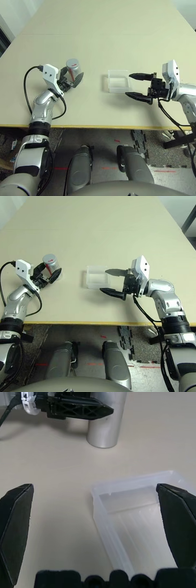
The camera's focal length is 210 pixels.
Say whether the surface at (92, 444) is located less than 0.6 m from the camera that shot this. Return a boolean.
True

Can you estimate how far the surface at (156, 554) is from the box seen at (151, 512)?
About 0.052 m.

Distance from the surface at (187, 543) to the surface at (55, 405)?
About 0.242 m.

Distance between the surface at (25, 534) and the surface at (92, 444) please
About 0.250 m.

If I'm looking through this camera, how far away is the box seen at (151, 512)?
About 0.236 m.

